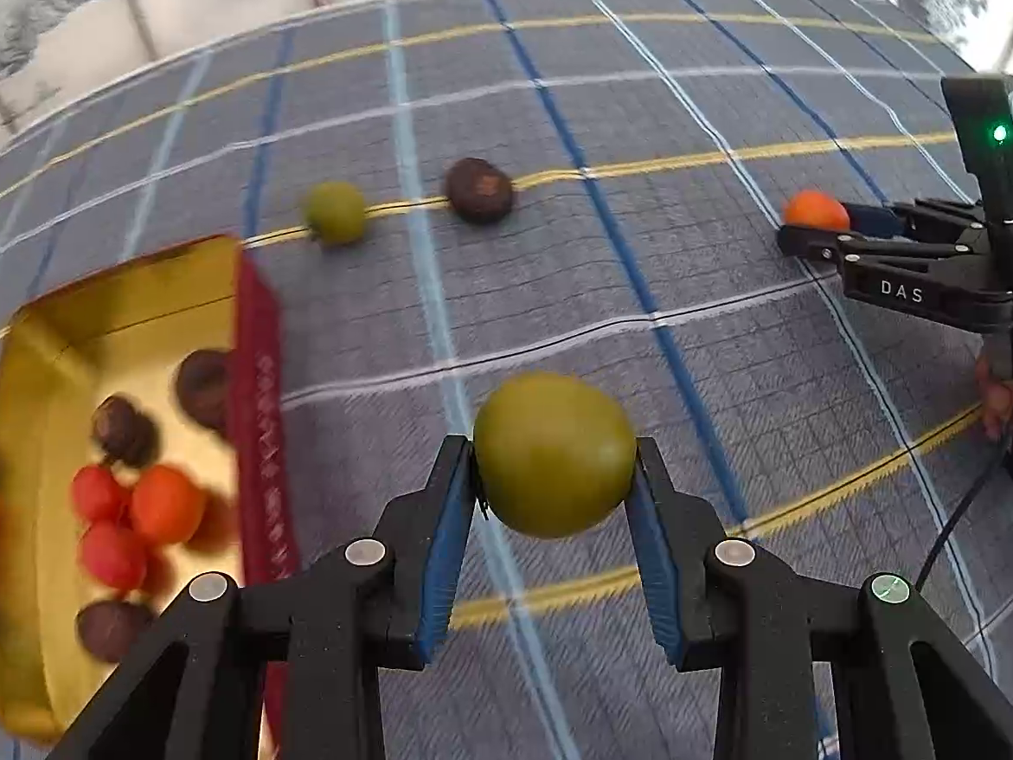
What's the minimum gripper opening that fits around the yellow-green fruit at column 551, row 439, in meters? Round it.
0.03m
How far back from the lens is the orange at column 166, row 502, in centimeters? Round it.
17cm
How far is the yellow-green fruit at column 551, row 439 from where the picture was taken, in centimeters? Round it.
10cm
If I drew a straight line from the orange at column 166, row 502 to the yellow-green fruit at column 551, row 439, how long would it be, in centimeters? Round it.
18cm
